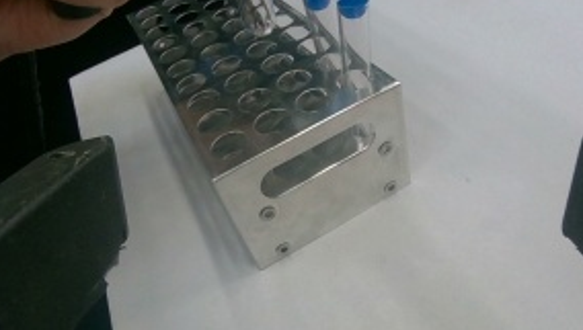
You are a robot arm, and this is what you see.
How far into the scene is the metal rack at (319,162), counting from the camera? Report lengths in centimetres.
about 22.8 centimetres
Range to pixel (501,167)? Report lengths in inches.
about 9.9 inches
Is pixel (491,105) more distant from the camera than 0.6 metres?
no
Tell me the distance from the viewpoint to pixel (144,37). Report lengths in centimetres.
about 33.0 centimetres
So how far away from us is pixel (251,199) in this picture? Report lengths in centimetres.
about 21.5 centimetres
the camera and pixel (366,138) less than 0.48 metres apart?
yes
